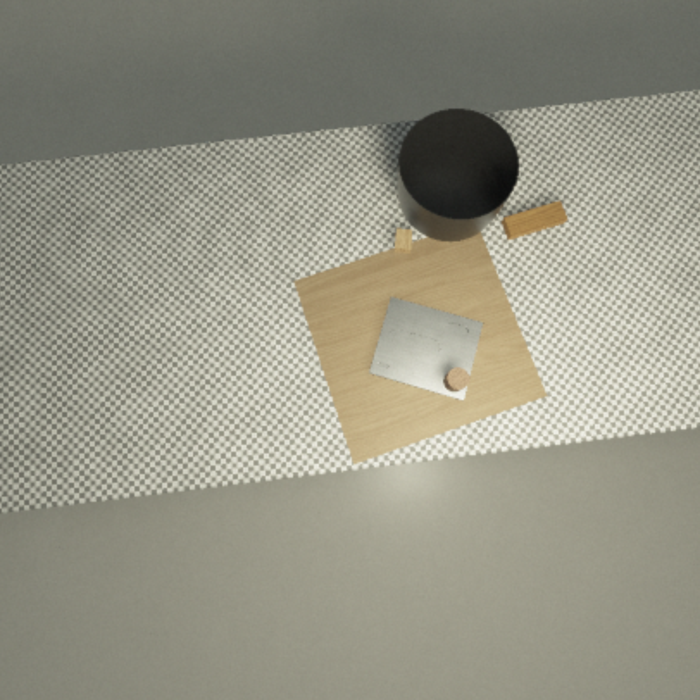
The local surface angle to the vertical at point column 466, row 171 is 90 degrees.
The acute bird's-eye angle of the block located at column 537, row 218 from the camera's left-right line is 17 degrees.
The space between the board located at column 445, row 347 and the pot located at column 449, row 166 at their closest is 123 mm.
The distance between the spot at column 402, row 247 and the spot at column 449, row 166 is 185 mm.
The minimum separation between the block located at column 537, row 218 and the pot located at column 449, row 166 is 13 mm.
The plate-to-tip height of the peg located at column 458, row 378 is 54 mm.
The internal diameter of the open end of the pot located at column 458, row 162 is 193 mm.
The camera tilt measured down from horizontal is 81 degrees.
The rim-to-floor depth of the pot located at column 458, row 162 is 118 mm.
